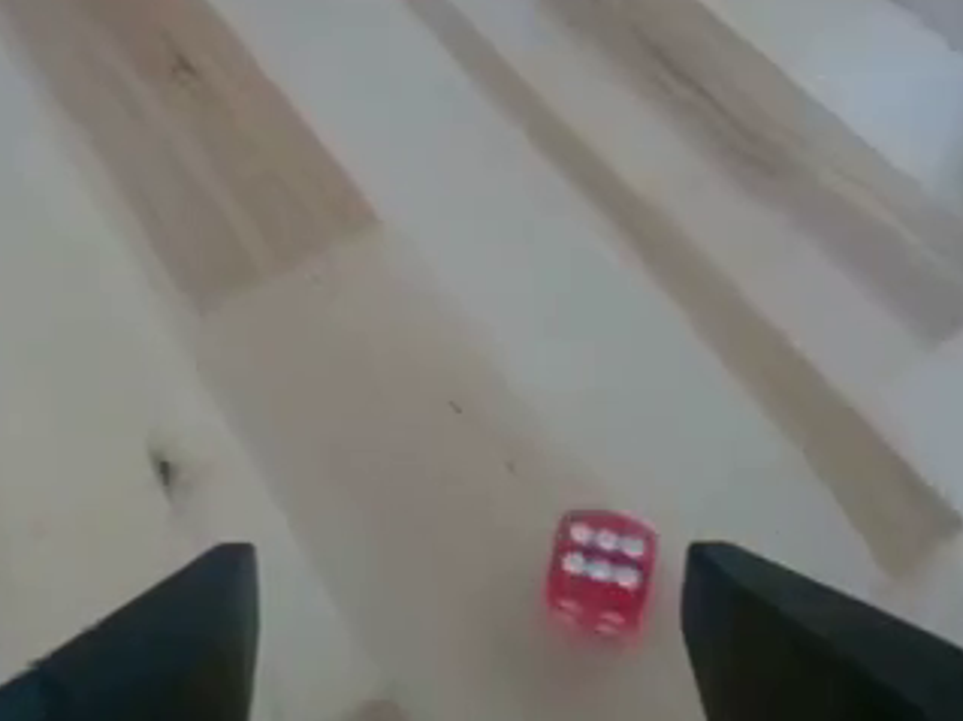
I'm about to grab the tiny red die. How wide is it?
1.4 cm.
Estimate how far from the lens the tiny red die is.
13.8 cm.
